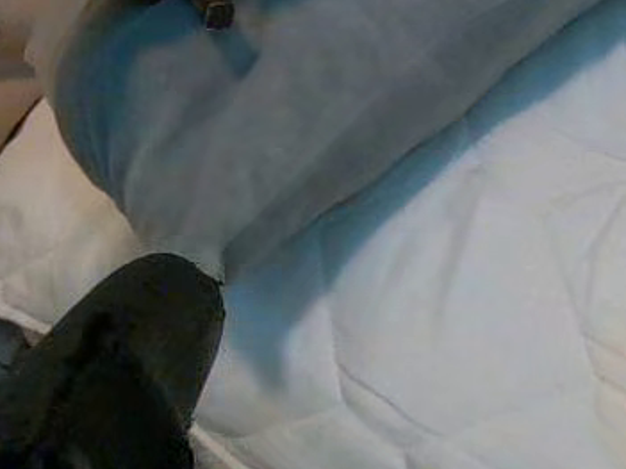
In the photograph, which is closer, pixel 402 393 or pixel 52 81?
pixel 402 393

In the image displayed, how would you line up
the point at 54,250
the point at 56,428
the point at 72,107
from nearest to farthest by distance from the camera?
the point at 56,428 < the point at 72,107 < the point at 54,250

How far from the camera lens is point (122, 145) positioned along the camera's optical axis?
1.073 feet

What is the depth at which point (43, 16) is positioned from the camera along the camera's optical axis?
0.362 meters

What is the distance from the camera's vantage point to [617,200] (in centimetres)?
30.0

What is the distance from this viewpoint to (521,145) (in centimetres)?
33.7

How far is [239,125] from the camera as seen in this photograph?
0.990 ft

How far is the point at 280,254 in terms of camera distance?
36.5 cm

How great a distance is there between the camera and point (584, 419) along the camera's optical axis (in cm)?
26.0

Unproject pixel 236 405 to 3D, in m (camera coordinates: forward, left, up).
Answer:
(0.355, 0.036, -0.082)

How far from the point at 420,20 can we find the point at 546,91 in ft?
0.294

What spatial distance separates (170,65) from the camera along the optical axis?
314mm

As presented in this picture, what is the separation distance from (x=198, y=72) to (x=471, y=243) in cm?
13.8

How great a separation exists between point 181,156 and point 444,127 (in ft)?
0.440

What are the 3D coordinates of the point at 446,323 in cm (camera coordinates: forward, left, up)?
(30.4, -5.7, -3.8)

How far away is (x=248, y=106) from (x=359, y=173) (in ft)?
0.181

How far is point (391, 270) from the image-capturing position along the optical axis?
1.082 feet

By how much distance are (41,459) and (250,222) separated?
23.4 cm

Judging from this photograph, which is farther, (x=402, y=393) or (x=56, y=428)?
(x=402, y=393)

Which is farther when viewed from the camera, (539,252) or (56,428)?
(539,252)

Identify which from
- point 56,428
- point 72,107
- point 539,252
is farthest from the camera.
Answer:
point 72,107

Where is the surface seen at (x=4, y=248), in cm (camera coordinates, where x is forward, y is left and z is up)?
(47.9, 19.1, -0.9)

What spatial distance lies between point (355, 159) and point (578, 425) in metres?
0.139
